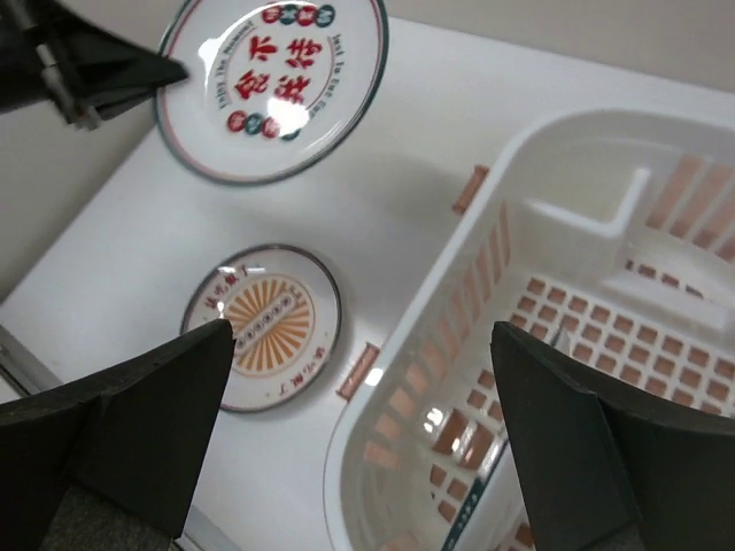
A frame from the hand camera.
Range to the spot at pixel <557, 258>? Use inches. Roughly 17.0in.
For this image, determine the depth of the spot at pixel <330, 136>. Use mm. It's about 318mm away.
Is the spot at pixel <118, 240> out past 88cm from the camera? nope
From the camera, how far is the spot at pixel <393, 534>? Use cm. 33.6cm or so.
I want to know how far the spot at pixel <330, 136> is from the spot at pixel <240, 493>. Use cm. About 36.3cm.
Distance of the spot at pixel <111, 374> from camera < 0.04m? nope
